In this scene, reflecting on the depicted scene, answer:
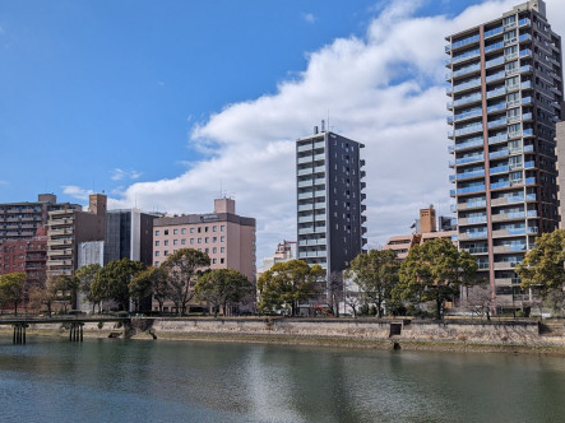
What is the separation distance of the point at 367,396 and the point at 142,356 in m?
30.3

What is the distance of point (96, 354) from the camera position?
56087 millimetres

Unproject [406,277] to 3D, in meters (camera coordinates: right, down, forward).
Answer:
(13.82, 7.44, 62.39)

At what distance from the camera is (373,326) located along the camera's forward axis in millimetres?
62507

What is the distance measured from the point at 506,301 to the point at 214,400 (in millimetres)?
53885

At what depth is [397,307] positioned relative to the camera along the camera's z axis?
6925 centimetres

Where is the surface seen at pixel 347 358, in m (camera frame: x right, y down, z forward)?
(6.02, 13.76, 51.14)

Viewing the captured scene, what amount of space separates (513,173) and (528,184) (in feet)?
8.79

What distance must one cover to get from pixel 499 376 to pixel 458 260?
24.0 metres

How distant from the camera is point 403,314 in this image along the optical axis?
241 feet

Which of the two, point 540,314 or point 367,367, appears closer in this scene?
point 367,367

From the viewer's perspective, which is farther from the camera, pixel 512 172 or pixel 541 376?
pixel 512 172

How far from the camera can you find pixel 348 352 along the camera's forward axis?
57153mm

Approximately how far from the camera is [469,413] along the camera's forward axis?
2635 centimetres

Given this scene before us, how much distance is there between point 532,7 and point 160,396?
78664 mm

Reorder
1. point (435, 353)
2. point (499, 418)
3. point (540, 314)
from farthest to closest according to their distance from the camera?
point (540, 314)
point (435, 353)
point (499, 418)

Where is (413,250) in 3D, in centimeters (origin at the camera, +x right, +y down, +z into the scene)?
(1510, 457, 6437)

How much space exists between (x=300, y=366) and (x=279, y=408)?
18.1m

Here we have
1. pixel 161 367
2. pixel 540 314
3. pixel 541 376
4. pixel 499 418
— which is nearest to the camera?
pixel 499 418

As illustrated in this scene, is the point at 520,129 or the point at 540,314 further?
the point at 520,129

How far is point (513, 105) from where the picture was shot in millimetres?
80843

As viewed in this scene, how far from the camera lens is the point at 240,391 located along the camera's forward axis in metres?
32.5

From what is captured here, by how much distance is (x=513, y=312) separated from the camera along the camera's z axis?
69294 millimetres
